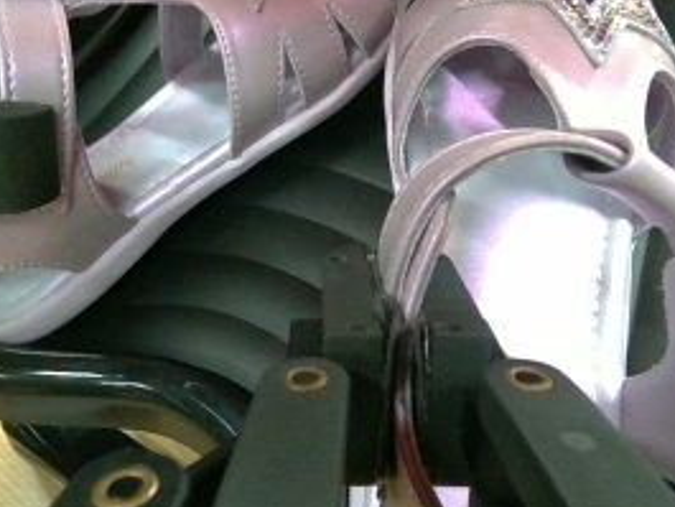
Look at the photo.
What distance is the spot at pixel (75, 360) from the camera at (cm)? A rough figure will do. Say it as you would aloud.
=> Sixteen centimetres
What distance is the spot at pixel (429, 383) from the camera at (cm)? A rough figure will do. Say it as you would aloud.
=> Eight centimetres
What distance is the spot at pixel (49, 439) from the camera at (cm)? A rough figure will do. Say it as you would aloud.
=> Twenty-four centimetres
